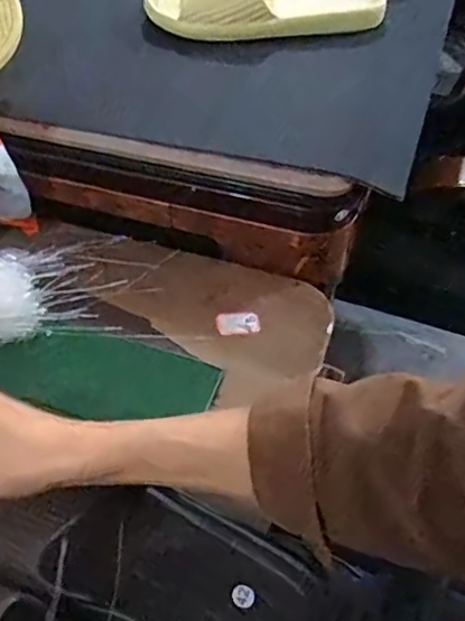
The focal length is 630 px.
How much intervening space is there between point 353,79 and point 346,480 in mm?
466

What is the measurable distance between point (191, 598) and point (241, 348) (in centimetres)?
21.3

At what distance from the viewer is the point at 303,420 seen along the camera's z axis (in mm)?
355

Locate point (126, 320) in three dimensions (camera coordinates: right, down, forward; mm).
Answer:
(-94, 8, 548)

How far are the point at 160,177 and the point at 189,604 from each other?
1.156ft

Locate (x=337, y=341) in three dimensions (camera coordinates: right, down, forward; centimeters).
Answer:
(23.6, 6.9, 147.1)

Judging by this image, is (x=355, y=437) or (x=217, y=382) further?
(x=217, y=382)

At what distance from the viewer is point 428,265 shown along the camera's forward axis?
0.978 metres

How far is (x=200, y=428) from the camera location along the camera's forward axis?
369mm

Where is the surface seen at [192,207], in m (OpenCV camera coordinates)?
(-0.038, -0.095, 0.580)

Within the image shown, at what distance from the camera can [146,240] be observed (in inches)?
24.97

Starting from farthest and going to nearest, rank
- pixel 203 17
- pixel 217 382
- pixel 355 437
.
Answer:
1. pixel 203 17
2. pixel 217 382
3. pixel 355 437

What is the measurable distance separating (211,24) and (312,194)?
10.37 inches

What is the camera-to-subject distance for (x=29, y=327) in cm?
51.5

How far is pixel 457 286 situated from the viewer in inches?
38.80

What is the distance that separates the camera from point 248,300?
567 millimetres

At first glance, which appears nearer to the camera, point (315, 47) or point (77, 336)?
point (77, 336)

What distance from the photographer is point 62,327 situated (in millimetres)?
524

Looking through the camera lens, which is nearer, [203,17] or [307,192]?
[307,192]

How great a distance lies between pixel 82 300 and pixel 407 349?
1.030 m

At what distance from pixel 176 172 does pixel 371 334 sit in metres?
0.966

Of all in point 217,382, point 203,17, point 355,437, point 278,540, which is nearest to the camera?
point 355,437

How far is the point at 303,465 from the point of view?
0.354 m
